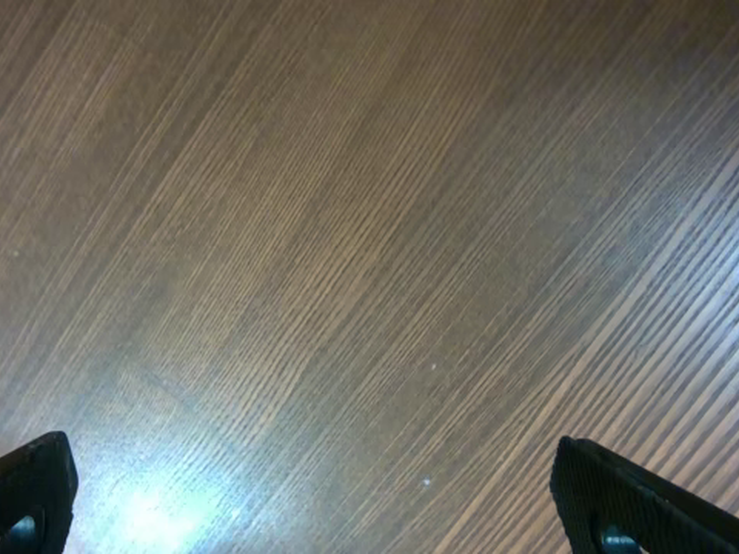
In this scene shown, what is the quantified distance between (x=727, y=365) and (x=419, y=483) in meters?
0.17

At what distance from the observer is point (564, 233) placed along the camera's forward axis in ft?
0.92

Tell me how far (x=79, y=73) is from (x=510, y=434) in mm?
346

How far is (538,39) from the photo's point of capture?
28.0 centimetres

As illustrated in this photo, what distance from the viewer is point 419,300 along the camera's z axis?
28.9 centimetres

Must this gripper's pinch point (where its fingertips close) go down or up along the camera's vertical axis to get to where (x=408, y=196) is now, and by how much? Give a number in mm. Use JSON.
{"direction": "up", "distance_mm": 81}

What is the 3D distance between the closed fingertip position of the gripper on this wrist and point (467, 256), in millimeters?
207

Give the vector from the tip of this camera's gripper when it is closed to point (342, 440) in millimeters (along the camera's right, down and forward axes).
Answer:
(-8, 63, 201)

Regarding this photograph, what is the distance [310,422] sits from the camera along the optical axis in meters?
0.30

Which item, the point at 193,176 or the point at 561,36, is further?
the point at 193,176

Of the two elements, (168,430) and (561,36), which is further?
(168,430)

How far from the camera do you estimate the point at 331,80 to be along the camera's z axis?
11.44 inches

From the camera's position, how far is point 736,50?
0.27 m

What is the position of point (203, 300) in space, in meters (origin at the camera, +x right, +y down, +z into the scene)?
(-0.103, 0.015, 0.302)

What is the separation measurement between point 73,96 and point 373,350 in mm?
252

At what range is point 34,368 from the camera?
314 millimetres

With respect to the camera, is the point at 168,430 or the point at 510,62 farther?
the point at 168,430

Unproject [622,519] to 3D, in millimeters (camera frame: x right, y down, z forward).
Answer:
(38, 37, 79)

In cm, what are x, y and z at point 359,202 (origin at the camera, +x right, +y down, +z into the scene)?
(-0.6, -4.3, 29.1)

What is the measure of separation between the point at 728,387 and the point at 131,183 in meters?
0.36

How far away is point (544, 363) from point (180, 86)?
27.0cm

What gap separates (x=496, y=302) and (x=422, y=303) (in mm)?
41

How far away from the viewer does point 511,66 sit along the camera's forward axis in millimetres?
281

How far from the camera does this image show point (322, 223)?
0.29 m

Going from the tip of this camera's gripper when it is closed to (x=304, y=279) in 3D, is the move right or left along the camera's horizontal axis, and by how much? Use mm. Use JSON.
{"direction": "left", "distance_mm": 31}
